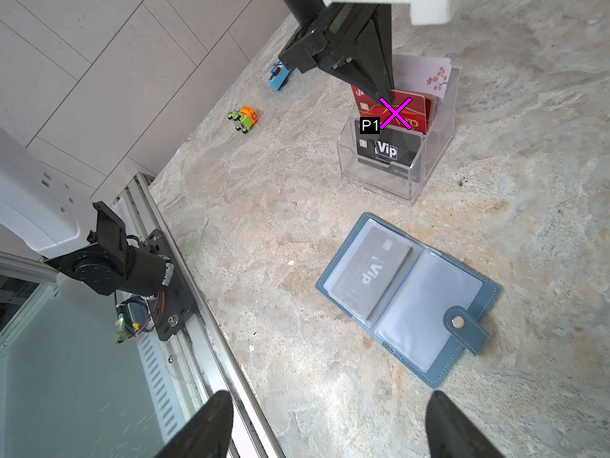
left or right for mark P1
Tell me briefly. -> Right.
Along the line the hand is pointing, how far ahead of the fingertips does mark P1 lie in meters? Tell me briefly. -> About 0.270 m, forward only.
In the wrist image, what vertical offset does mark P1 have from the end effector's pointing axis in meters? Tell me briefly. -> Target offset 0.077 m up.
